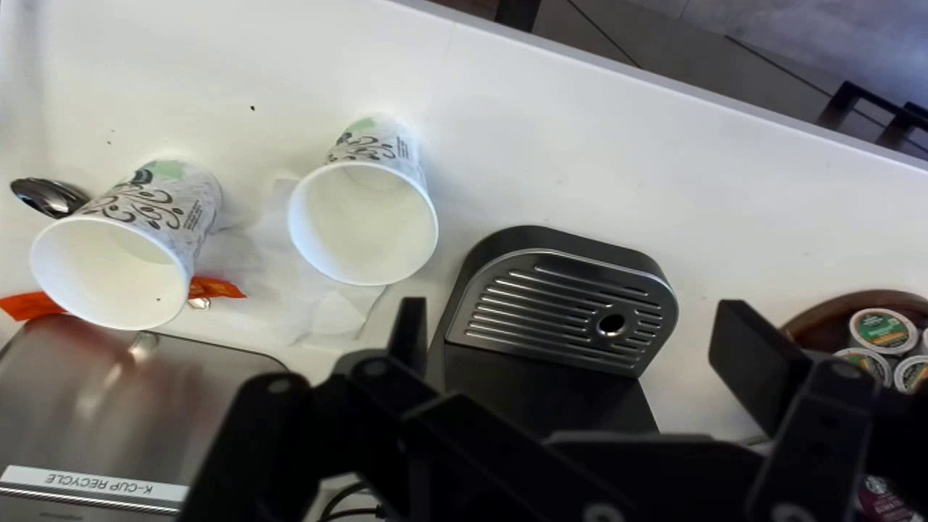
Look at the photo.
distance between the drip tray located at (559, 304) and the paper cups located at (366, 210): 18.8 cm
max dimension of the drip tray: 20.1 cm
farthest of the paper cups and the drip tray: the drip tray
